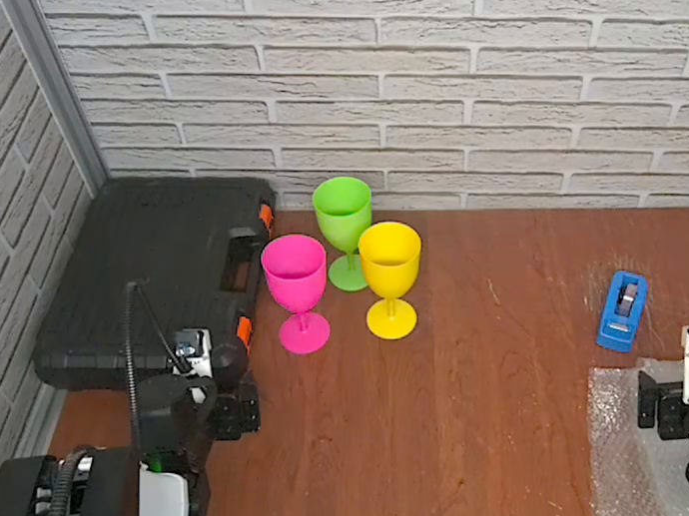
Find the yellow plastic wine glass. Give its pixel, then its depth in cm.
(390, 250), 100.1 cm
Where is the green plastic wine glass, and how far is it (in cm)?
(343, 205), 104.9 cm
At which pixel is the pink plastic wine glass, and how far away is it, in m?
(297, 271), 0.941 m
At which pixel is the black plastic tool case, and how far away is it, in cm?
(130, 223), 111.5 cm
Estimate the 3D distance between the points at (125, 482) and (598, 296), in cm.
78.0
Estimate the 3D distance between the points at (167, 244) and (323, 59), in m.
0.362
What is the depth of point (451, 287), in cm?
113.5
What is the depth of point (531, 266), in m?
1.163
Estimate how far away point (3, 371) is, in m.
0.951
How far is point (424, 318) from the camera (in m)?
1.095
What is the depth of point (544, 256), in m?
1.173
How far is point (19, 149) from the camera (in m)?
0.986
